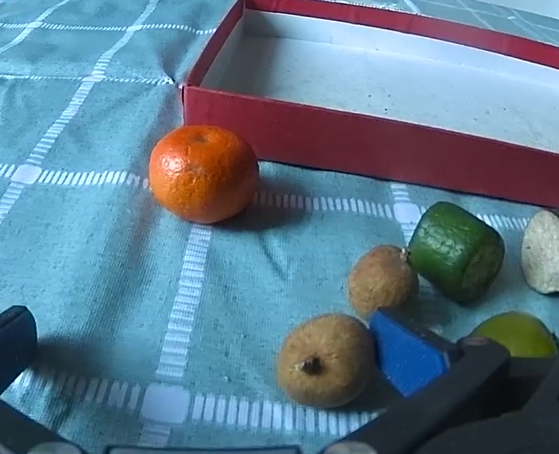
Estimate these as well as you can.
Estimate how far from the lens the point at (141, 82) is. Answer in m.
0.295 m, roughly.
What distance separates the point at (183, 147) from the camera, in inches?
The point at (183, 147) sits about 7.7 in away.
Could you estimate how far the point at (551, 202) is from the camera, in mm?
Looks like 238 mm.
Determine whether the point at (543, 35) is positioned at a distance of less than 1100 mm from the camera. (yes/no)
yes
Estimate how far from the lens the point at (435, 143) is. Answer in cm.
Roughly 22.4 cm from the viewpoint.
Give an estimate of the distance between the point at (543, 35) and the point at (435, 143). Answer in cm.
I get 43.9 cm.
